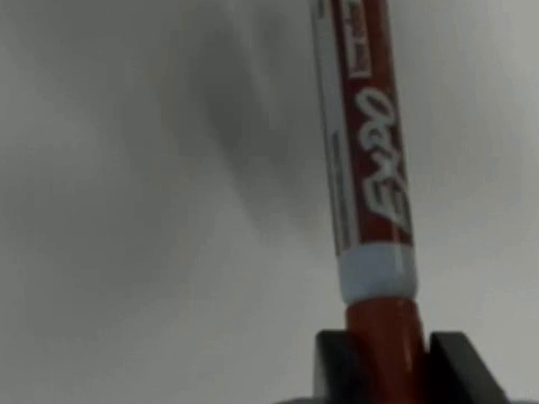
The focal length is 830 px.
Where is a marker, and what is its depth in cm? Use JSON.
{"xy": [360, 124], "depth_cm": 17.5}
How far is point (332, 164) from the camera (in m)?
0.18
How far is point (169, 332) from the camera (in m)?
0.22
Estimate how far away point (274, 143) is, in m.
0.22
